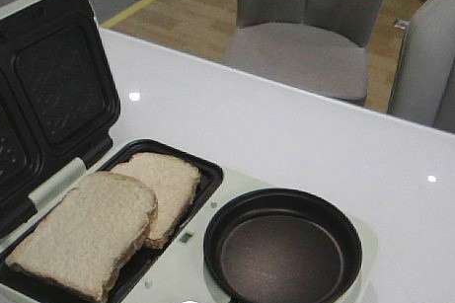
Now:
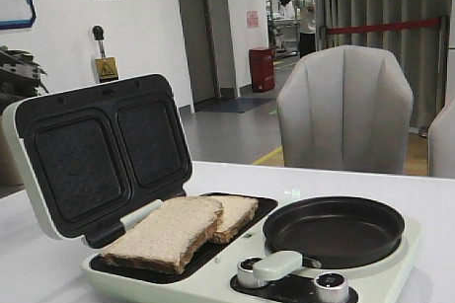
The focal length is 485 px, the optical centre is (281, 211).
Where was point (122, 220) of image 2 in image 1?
[31, 196]
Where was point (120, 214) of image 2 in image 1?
[28, 190]
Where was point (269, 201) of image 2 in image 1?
[214, 169]
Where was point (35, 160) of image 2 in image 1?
out of view
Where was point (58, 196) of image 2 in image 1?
out of view
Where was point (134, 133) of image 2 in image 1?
[40, 80]
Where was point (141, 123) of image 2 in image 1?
[49, 64]
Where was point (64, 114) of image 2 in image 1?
out of view
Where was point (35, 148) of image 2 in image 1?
out of view
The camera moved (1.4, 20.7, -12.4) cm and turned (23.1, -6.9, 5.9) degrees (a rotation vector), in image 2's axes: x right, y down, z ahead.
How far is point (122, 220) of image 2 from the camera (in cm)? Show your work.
Match in image 1: (31, 196)
Lens distortion: small
Corrected for the turn = (31, 196) rotated by (-23.1, 6.9, -5.9) degrees = (95, 420)
Parallax in y = 420 − 220 = 200 px
Pixels from centre = 420 − 211 = 209 px
Depth = (focal length × move down − pixels from centre × move ahead) / parallax = (485 × 20.7 − 209 × (-12.4)) / 200 = (10039.5 − (-2591.6)) / 200 = 12631.1 / 200 = 63.2 cm
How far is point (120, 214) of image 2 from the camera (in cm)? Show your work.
Match in image 1: (28, 190)
Lens distortion: small
Corrected for the turn = (28, 190) rotated by (-23.1, 6.9, -5.9) degrees = (92, 414)
Parallax in y = 414 − 214 = 200 px
Pixels from centre = 414 − 211 = 203 px
Depth = (focal length × move down − pixels from centre × move ahead) / parallax = (485 × 20.7 − 203 × (-12.4)) / 200 = (10039.5 − (-2517.2)) / 200 = 12556.7 / 200 = 62.8 cm
